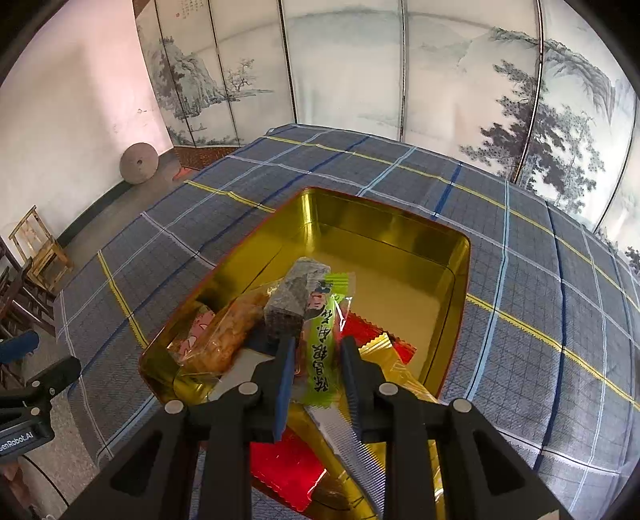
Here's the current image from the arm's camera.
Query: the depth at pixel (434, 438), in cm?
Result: It's 6.3 cm away.
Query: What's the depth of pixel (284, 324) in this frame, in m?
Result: Somewhere near 0.143 m.
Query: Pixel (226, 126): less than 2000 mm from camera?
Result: Yes.
